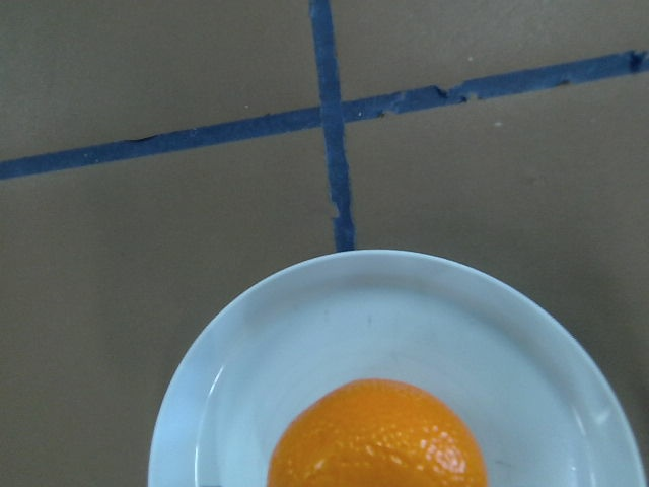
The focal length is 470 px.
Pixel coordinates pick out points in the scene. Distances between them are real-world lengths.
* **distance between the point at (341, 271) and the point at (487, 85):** 10.3 cm
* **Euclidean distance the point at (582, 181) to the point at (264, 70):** 15.0 cm
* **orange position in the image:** (377, 436)
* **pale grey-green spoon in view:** No
